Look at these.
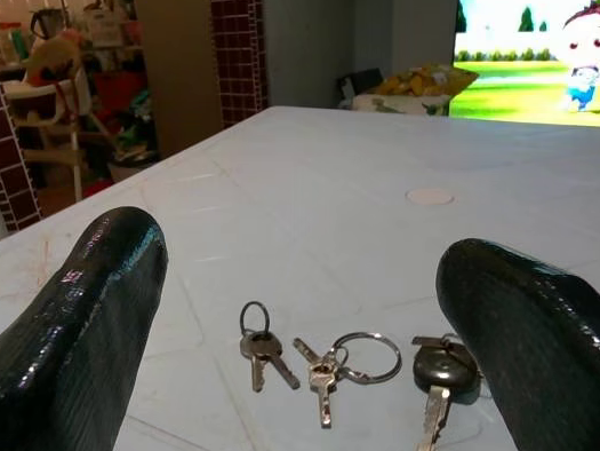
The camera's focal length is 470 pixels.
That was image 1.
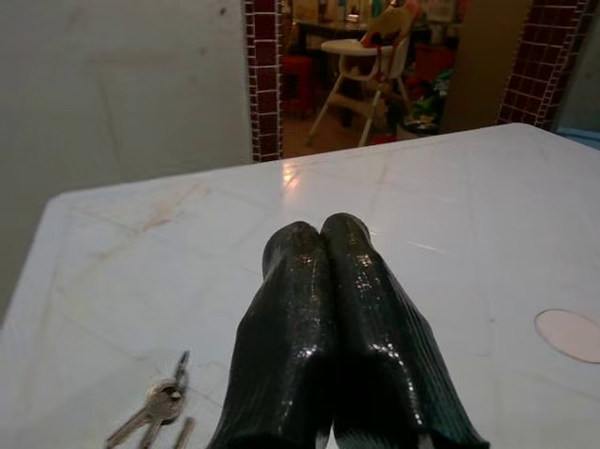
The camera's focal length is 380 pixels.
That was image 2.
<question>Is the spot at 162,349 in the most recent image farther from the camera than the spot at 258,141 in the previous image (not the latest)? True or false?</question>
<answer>False.</answer>
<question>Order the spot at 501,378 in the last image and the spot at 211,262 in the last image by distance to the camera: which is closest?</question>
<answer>spot at 501,378 in the last image</answer>
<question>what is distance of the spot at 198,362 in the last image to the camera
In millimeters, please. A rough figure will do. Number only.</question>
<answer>259</answer>
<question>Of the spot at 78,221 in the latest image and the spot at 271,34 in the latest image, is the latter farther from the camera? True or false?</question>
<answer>True.</answer>
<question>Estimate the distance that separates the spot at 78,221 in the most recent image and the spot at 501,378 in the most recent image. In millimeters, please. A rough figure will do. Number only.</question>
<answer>426</answer>
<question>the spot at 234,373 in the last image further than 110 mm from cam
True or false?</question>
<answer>False.</answer>
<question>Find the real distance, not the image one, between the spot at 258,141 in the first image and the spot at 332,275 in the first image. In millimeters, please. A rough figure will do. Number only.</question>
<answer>481</answer>
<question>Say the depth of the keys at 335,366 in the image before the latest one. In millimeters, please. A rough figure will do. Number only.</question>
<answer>287</answer>
